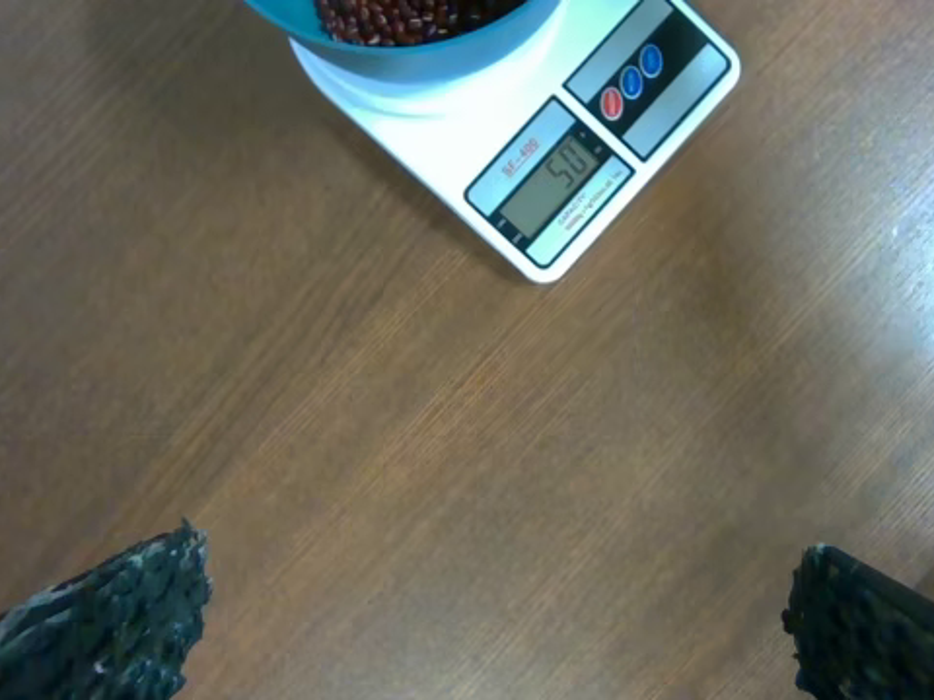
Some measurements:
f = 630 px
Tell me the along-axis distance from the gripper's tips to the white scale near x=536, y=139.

Roughly 10.0 inches ahead of the tips.

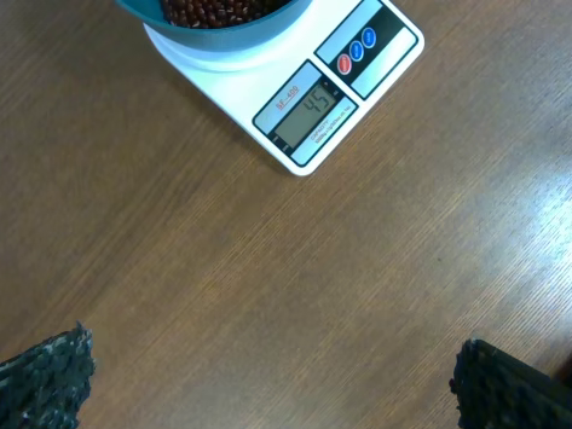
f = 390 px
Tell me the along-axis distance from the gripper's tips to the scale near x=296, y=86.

Roughly 9.9 inches ahead of the tips.

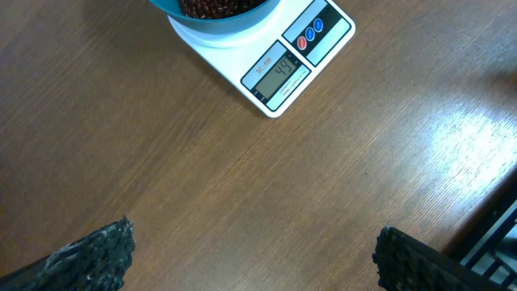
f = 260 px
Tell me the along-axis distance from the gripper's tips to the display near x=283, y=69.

Roughly 9.7 inches ahead of the tips.

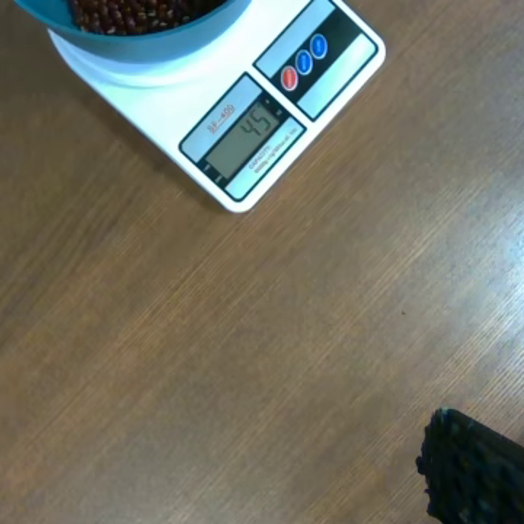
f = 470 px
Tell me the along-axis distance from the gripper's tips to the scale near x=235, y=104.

Roughly 10.0 inches ahead of the tips.

